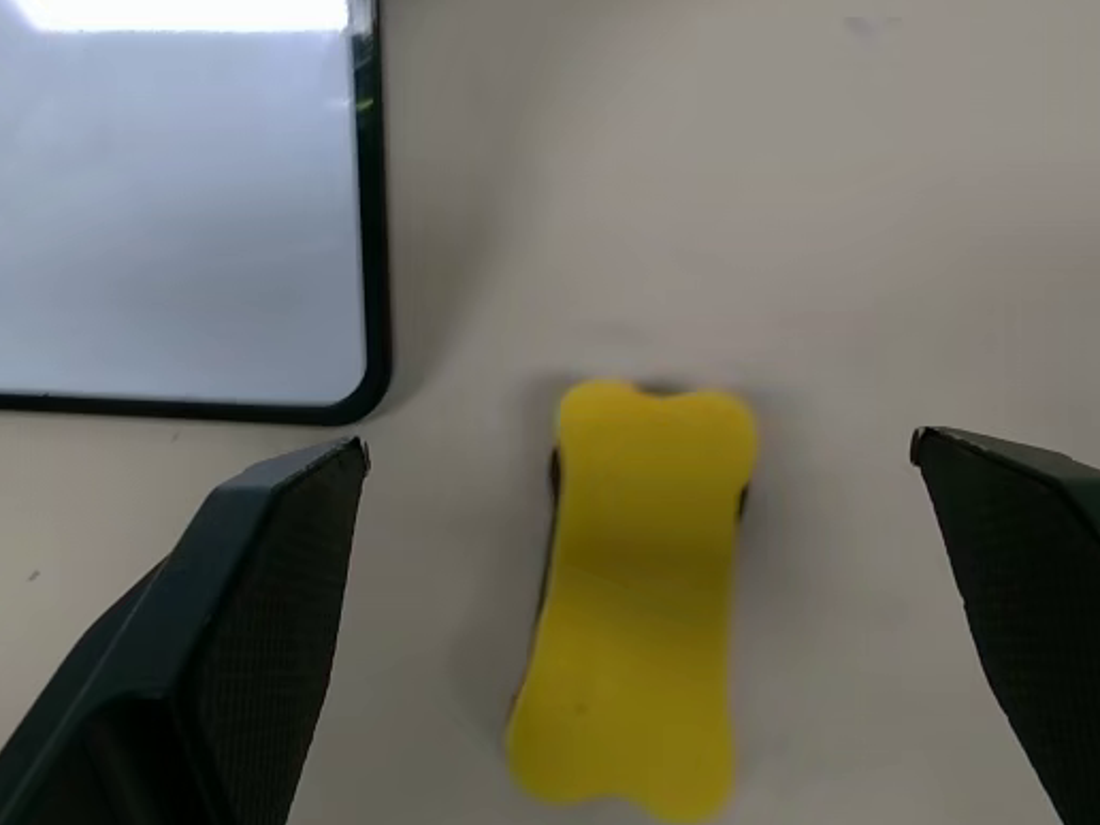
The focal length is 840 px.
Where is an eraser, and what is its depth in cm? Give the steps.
Position in the image: (636, 595)
Edges: (616, 799), (652, 391)
Apparent size = √((652 - 616)² + (799 - 391)²) = 410 px
Real size ≈ 6.8 cm
Distance = focal length × real size / apparent size = 840 × 6.8 / 410 = 13.9 cm
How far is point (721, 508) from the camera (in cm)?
14.2
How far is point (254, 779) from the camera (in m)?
0.07
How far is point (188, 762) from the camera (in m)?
0.06
